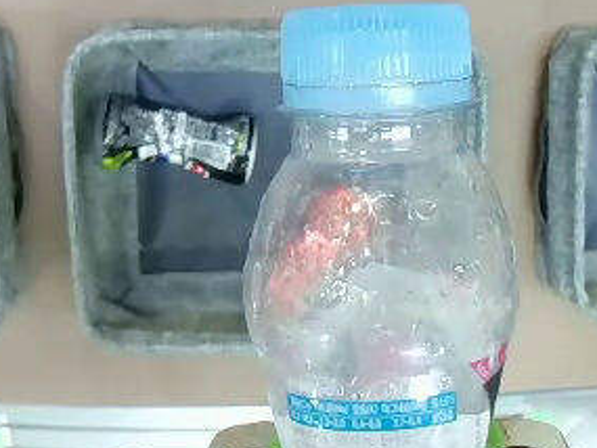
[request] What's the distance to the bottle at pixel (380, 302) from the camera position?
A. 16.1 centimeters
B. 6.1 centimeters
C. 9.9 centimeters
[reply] C. 9.9 centimeters
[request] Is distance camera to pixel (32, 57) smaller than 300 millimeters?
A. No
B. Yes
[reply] A. No
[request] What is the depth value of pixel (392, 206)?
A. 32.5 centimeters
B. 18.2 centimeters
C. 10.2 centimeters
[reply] C. 10.2 centimeters
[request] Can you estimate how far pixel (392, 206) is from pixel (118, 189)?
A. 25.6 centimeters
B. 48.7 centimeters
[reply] B. 48.7 centimeters
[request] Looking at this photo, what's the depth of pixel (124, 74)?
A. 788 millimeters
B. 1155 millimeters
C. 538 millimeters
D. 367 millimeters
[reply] C. 538 millimeters
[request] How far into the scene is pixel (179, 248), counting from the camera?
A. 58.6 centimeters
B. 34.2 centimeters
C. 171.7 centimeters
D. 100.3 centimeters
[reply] A. 58.6 centimeters
